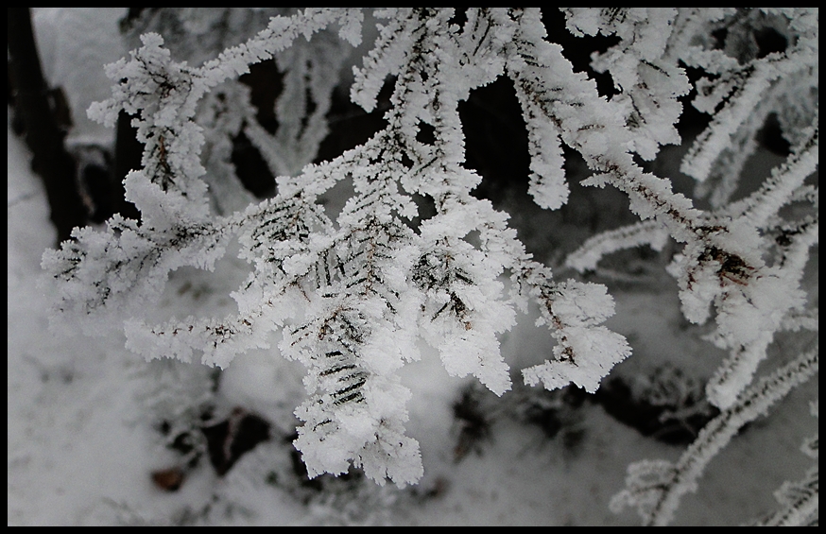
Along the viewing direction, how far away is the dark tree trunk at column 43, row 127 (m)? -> 0.559
